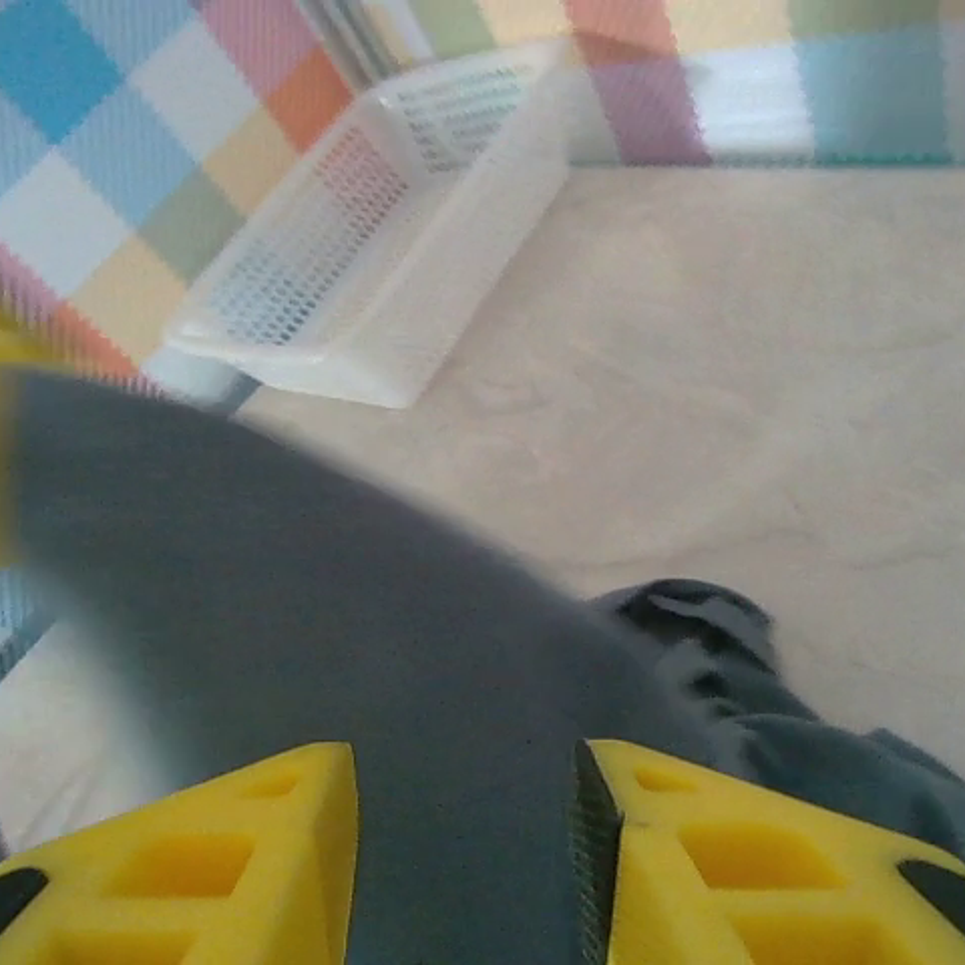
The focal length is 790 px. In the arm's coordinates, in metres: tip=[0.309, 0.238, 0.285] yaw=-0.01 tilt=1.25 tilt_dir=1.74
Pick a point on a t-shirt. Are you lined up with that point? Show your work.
T-shirt: at (320, 604)
Spot straight below the gripper: below the image
Offset right in the image ≈ -0.028 m
Offset up in the image ≈ 0.036 m
Image right, in the arm's axes = (cos(yaw), sin(yaw)) = (cos(-0.01), sin(-0.01)) = (1.000, -0.010)
Image up, in the arm's axes = (-sin(yaw), cos(yaw)) = (0.010, 1.000)
Move = offset right × image right + offset up × image up = -0.028 × (1.000, -0.010) + 0.036 × (0.010, 1.000) = (-0.028, 0.036) m
Target = tip + move = (0.309, 0.238) + (-0.028, 0.036) = (0.281, 0.274) m
Length of the move = √((-0.028)² + 0.036²) = 0.046 m
Lined up (within 0.02 m)? 0.046 ≥ 0.02, so no
